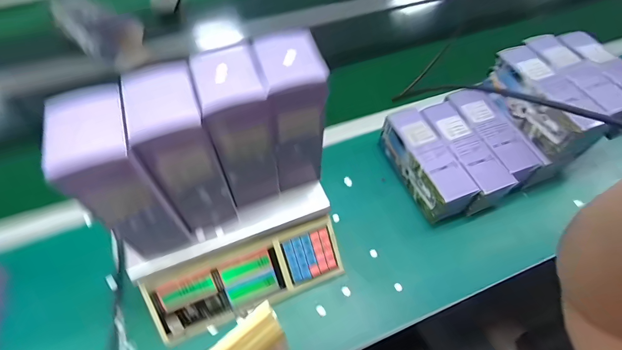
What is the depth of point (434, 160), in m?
0.555
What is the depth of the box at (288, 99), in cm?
42.7
